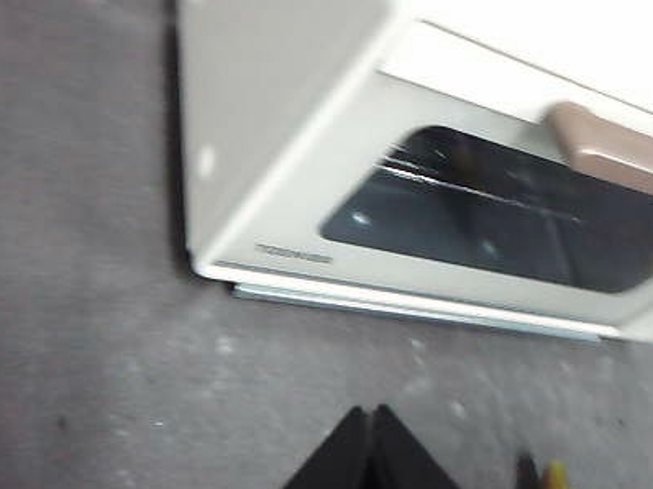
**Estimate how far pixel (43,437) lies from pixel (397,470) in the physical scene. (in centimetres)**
25.5 cm

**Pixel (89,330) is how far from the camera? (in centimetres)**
34.8 cm

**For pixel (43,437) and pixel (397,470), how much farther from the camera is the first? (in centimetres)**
21.7 cm

